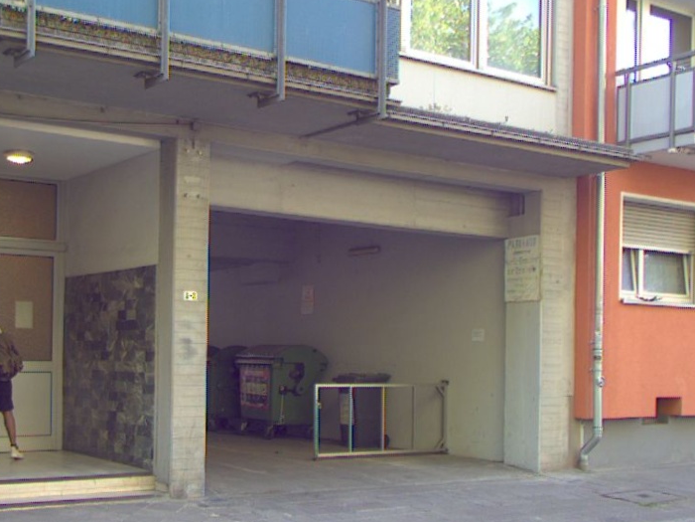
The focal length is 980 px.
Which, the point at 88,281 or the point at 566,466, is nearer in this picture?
the point at 88,281

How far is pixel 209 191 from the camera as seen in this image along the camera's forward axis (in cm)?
1028

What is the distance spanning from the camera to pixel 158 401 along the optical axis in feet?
30.5

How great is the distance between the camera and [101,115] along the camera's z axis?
895cm

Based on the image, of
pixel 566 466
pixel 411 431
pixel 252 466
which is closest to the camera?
pixel 252 466

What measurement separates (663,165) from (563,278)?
7.73 ft

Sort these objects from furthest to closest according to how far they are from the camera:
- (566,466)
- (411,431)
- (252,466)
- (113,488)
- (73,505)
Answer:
(411,431)
(566,466)
(252,466)
(113,488)
(73,505)

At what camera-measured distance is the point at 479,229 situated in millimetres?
13153

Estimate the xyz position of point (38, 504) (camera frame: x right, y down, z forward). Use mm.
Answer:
(-2680, 2029, 8079)

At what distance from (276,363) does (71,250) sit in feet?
16.3

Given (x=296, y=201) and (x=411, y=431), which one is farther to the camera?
(x=411, y=431)

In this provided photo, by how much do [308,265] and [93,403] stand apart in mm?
6523

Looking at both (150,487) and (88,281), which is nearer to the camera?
(150,487)

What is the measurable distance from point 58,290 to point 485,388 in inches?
229

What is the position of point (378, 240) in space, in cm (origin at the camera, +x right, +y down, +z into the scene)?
(42, -28, 1511)

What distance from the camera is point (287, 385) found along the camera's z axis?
50.1 ft

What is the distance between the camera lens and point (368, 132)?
1057 cm

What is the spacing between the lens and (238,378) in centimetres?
1580

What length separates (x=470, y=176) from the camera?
40.4 feet

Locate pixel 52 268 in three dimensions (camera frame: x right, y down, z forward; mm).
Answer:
(-3457, 65, 11087)

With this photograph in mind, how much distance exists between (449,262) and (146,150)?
561cm

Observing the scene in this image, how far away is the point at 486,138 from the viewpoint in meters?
11.1

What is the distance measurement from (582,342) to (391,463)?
9.77 ft
